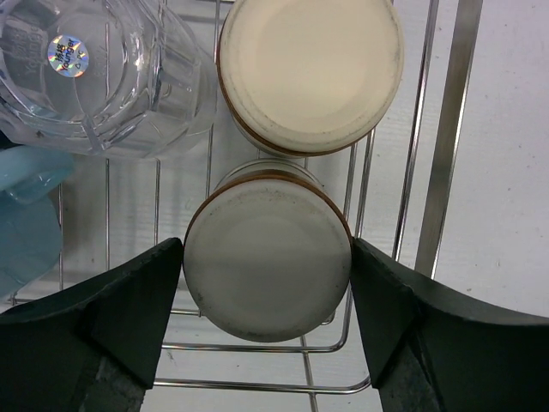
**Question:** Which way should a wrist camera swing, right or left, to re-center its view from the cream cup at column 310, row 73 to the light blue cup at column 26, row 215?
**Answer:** left

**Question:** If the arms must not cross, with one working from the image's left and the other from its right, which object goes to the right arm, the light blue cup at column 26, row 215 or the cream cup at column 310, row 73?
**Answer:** the cream cup

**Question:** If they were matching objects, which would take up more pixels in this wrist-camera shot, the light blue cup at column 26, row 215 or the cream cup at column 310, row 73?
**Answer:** the cream cup

